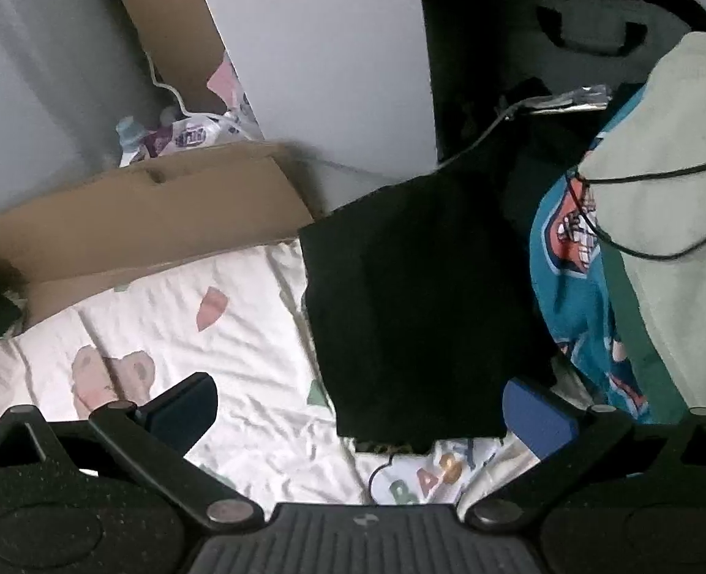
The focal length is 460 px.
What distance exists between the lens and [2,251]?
2.704 ft

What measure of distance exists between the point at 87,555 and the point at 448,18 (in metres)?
0.721

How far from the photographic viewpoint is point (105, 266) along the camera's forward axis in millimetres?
858

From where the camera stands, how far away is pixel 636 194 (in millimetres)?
298

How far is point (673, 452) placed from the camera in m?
0.066

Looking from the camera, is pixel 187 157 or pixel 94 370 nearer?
pixel 187 157

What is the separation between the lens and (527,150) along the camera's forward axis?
0.631m

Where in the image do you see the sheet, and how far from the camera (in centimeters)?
[226, 347], 69.4 centimeters

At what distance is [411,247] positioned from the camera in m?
0.598

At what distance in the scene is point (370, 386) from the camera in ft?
1.763

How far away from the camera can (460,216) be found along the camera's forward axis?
61.4cm

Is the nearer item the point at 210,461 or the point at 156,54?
the point at 210,461

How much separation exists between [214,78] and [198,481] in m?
0.778

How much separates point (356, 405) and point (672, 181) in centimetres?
42.1

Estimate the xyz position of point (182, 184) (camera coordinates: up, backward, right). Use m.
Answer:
(0.153, -0.640, -0.257)

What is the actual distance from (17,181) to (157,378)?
48.1 cm

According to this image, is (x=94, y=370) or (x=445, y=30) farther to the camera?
(x=94, y=370)

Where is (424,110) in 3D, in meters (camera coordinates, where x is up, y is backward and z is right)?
(0.242, -0.587, 0.097)
